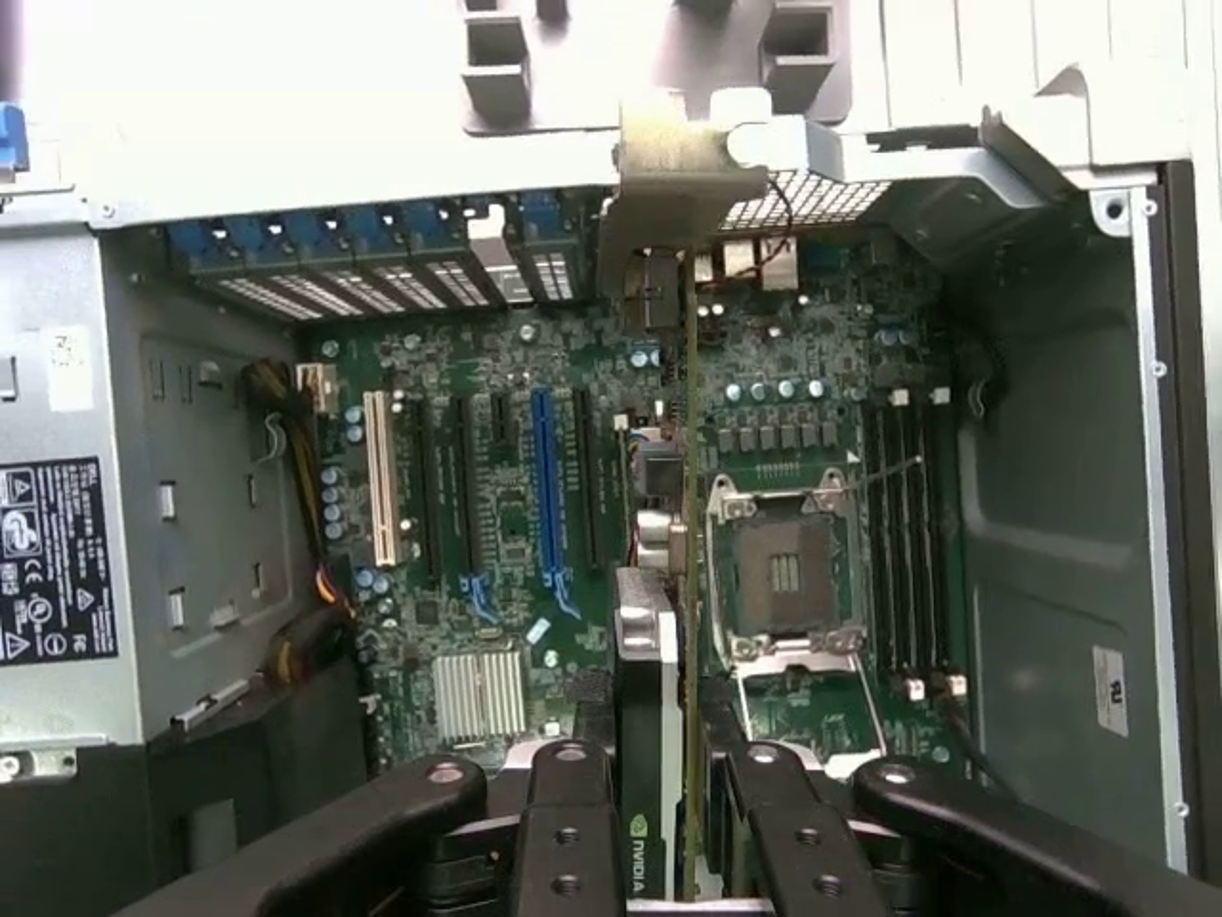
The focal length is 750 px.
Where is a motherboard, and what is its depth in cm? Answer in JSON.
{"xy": [506, 447], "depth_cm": 37.9}
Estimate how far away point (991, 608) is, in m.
0.358
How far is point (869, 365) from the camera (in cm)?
37.7
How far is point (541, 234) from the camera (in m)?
0.268
